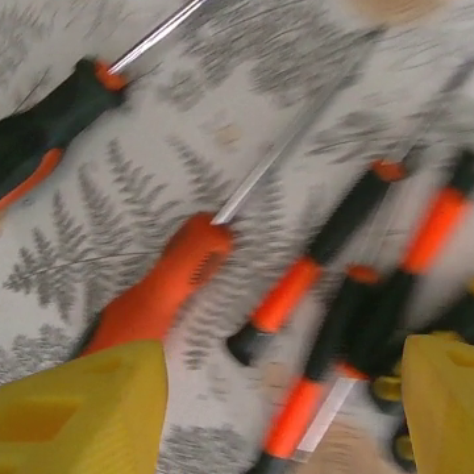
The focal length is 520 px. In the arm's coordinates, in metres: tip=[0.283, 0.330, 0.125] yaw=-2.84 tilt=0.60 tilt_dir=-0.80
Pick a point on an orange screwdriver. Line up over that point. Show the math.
Orange screwdriver: at (198, 249)
Spot straight below the gripper: (363, 288)
Error right in the image: about -0.061 m
Error up in the image: about 0.015 m
Image right, in the arm's axes = (cos(yaw), sin(yaw)) = (cos(-2.84), sin(-2.84)) = (-0.955, -0.297)
Image up, in the arm's axes = (-sin(yaw), cos(yaw)) = (0.297, -0.955)
Move = error right * image right + error up * image up = -0.061 * (-0.955, -0.297) + 0.015 * (0.297, -0.955) = (0.063, 0.004) m
New position = tip + move = (0.283, 0.330) + (0.063, 0.004) = (0.346, 0.334) m
Distance to move = sqrt(0.063^2 + 0.004^2) = 0.063 m
Already lined up (within 0.02 m)? 0.063 >= 0.02, so no
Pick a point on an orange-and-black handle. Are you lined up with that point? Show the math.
Orange-and-black handle: at (449, 208)
Spot straight below the gripper: (363, 288)
Error right in the image: about 0.032 m
Error up in the image: about 0.029 m
Image right, in the arm's axes = (cos(yaw), sin(yaw)) = (cos(-2.84), sin(-2.84)) = (-0.955, -0.297)
Image up, in the arm's axes = (-sin(yaw), cos(yaw)) = (0.297, -0.955)
Move = error right * image right + error up * image up = 0.032 * (-0.955, -0.297) + 0.029 * (0.297, -0.955) = (-0.022, -0.037) m
New position = tip + move = (0.283, 0.330) + (-0.022, -0.037) = (0.261, 0.293) m
Distance to move = sqrt((-0.022)^2 + (-0.037)^2) = 0.043 m
Lined up (within 0.02 m)? 0.043 >= 0.02, so no
